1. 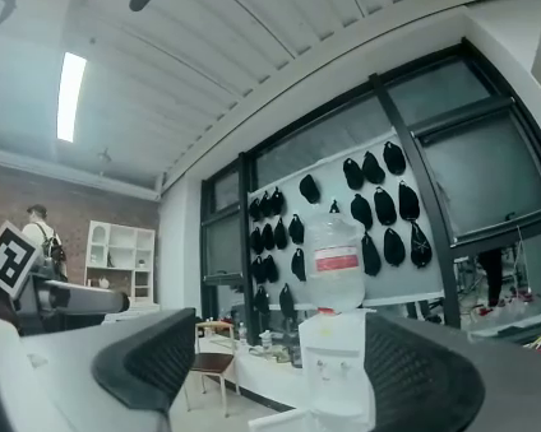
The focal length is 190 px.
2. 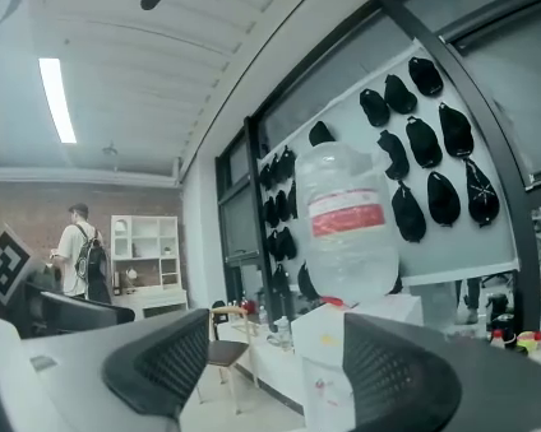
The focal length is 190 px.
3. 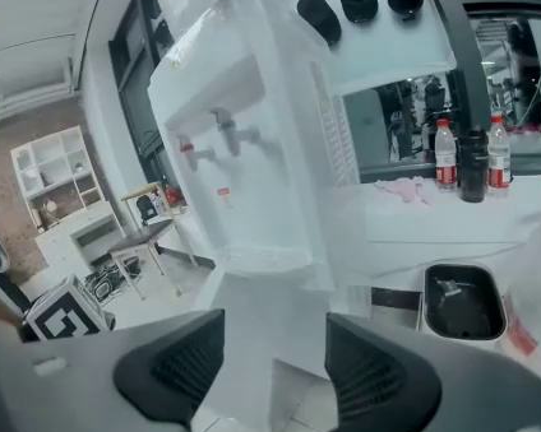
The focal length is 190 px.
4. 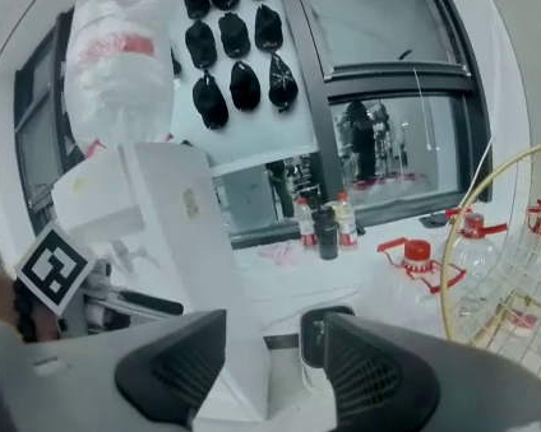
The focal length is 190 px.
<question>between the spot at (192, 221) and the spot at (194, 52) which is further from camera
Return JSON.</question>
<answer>{"estimate": "spot at (194, 52)"}</answer>
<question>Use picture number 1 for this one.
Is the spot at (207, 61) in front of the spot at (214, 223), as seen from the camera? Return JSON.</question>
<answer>{"estimate": true}</answer>
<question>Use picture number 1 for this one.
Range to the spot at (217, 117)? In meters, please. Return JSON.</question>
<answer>{"estimate_m": 2.10}</answer>
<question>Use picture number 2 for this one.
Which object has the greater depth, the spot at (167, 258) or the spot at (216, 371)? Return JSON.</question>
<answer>{"estimate": "spot at (167, 258)"}</answer>
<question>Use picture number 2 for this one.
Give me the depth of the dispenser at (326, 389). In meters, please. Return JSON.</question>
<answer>{"estimate_m": 0.43}</answer>
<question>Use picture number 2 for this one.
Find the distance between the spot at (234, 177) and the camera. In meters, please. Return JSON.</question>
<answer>{"estimate_m": 2.53}</answer>
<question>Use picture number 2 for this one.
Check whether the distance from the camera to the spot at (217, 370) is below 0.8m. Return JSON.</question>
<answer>{"estimate": false}</answer>
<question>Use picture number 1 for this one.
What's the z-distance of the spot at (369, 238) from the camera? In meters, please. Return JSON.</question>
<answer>{"estimate_m": 1.27}</answer>
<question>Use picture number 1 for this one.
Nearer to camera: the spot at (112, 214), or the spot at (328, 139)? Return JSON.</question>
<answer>{"estimate": "spot at (328, 139)"}</answer>
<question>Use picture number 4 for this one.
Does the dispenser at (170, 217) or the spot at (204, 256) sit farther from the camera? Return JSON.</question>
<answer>{"estimate": "spot at (204, 256)"}</answer>
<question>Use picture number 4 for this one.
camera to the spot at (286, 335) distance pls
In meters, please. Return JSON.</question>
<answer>{"estimate_m": 0.71}</answer>
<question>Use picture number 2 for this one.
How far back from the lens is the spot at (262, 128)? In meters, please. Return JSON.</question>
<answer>{"estimate_m": 1.98}</answer>
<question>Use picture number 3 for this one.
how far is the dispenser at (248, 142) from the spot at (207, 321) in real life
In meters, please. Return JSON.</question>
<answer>{"estimate_m": 0.25}</answer>
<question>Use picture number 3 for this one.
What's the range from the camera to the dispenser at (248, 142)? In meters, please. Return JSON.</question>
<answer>{"estimate_m": 0.28}</answer>
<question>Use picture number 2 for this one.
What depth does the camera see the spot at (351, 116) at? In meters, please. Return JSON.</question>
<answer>{"estimate_m": 1.08}</answer>
